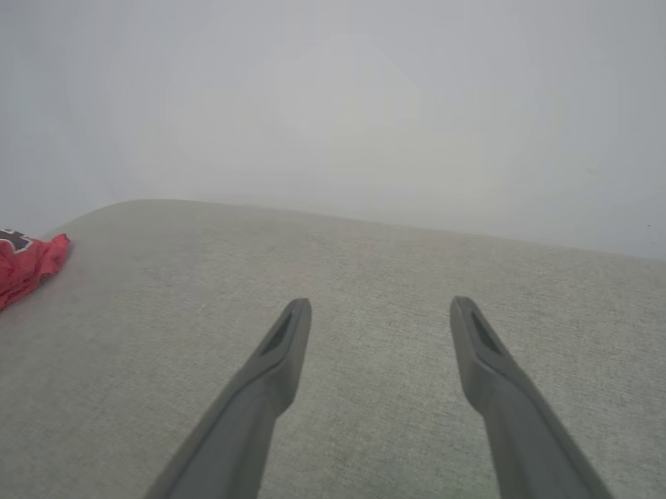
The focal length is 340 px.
(1) is the surface at (x=381, y=289) closer than 0.1 m to the camera
(yes/no)
Solution: no
(2) What is the direct line distance between the surface at (x=383, y=457) and the surface at (x=349, y=433)? Reply in plain English.
Solution: The distance is about 0.022 m.
(3) How far away from the viewer does the surface at (x=277, y=34) sit? Reply in plain English.
Solution: Depth: 0.469 m.
